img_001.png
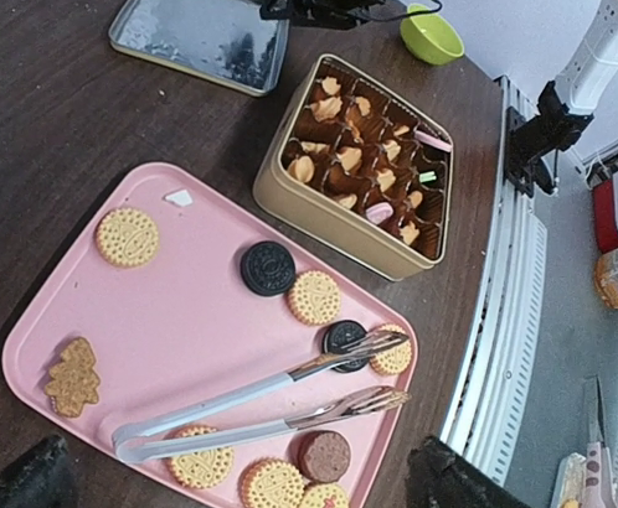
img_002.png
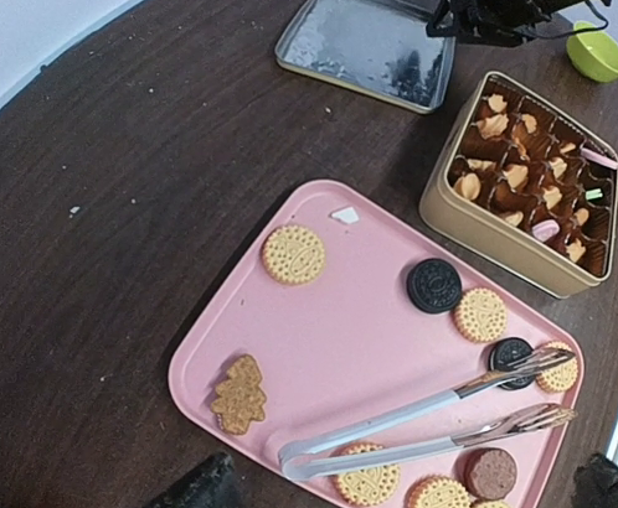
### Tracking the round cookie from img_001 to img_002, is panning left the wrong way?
Yes.

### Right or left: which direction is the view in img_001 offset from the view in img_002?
Right.

